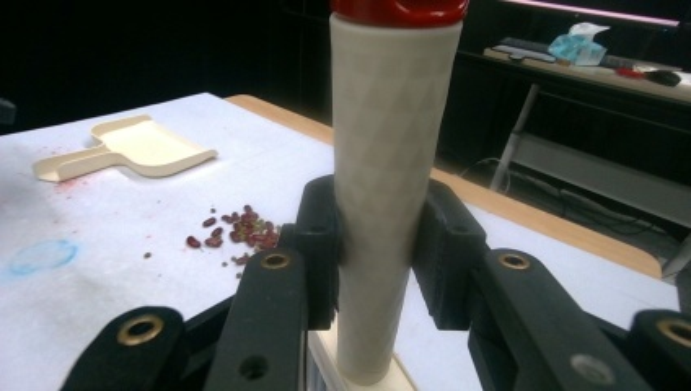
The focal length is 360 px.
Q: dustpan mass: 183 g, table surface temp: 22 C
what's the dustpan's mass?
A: The dustpan's mass is 183 g.
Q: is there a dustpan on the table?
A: Yes, a cream-colored dustpan is lying on the table.
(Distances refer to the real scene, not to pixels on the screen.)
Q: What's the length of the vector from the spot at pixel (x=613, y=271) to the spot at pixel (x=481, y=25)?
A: About 159.8 centimeters
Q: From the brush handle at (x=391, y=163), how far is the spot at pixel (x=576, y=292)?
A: About 38.1 centimeters
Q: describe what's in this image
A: A black gripper holds a cream textured handle with a red end above a white-covered table, with a cream dustpan and a scattering of dark red beans behind it.
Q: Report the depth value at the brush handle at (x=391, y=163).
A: About 7.4 centimeters
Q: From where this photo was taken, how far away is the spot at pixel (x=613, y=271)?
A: About 39.8 centimeters
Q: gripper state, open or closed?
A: Closed around a cream handle
